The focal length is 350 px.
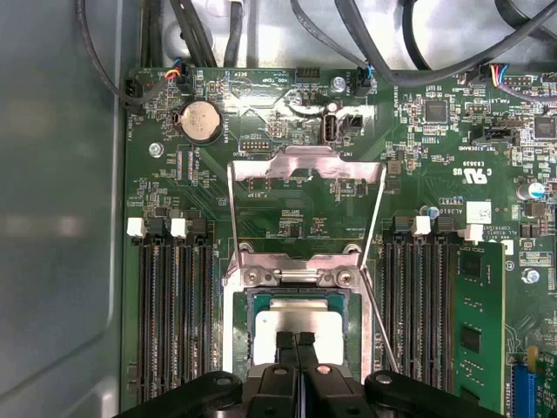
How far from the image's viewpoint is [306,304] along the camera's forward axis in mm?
170

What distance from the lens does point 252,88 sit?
181 millimetres

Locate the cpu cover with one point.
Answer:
(305, 163)

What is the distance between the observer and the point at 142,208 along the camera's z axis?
0.179m

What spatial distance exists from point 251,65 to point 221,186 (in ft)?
0.242

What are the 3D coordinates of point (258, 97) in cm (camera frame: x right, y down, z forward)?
(-0.9, -6.1, 18.1)

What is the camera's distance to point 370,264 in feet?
0.582

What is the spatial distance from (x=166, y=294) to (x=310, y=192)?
90mm

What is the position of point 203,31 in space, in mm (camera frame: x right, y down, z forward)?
(-41, -101, 192)

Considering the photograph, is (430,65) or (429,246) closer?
(429,246)

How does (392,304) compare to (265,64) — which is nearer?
(392,304)

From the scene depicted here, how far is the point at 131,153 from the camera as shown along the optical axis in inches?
7.07

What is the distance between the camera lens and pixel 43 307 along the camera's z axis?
122mm

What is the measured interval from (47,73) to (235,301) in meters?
0.124

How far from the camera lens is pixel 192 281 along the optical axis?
17.5cm

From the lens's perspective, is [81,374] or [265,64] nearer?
[81,374]

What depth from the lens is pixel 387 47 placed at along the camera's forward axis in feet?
0.640
